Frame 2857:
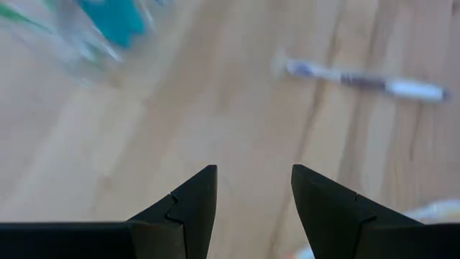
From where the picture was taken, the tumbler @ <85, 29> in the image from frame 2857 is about eleven inches away.
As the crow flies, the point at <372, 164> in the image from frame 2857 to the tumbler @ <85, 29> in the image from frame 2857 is fifteen inches.
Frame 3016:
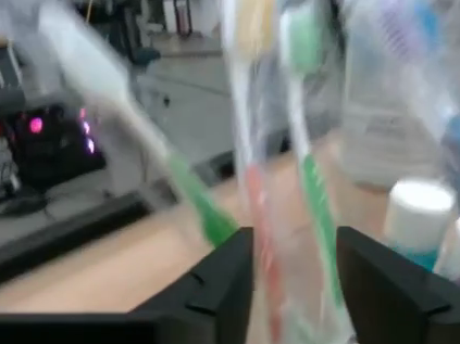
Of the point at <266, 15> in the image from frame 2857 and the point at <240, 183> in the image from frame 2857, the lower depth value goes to the point at <240, 183> in the image from frame 2857.
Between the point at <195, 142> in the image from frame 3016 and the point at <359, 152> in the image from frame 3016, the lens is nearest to the point at <359, 152> in the image from frame 3016.
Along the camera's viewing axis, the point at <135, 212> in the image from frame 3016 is twelve inches out.
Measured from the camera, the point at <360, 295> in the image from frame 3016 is three inches away.
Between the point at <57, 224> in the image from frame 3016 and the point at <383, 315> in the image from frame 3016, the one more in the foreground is the point at <383, 315> in the image from frame 3016.
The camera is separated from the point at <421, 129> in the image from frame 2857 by ten inches.
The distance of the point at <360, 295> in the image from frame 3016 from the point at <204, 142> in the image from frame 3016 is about one hundred two inches.
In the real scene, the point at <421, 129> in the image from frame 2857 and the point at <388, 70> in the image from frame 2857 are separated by three inches, point to point.
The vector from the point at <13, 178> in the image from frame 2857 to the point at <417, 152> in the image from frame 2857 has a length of eighteen inches.
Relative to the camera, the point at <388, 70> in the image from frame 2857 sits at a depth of eleven inches.
